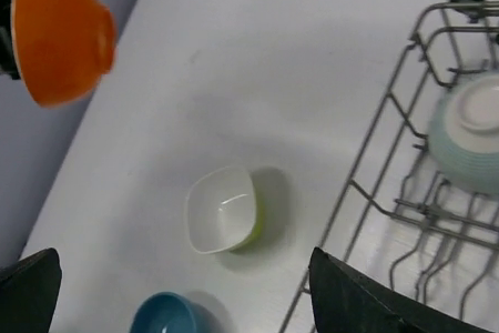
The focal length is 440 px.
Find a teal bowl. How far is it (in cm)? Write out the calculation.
Location: (481, 168)
Edges: (486, 73), (486, 193)
Size in the image = 193 − 73 = 120 px
Real size ≈ 9.8 cm
Distance = focal length × real size / size in the image = 440 × 9.8 / 120 = 35.9 cm
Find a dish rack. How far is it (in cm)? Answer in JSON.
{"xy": [459, 246], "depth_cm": 38.3}
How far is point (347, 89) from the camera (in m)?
0.504
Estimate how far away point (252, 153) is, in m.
0.570
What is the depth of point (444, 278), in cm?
38.5
